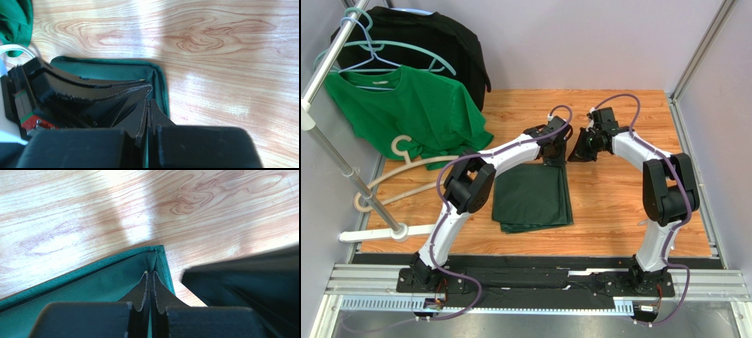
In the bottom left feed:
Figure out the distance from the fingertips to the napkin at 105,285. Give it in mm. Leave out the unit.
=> 46
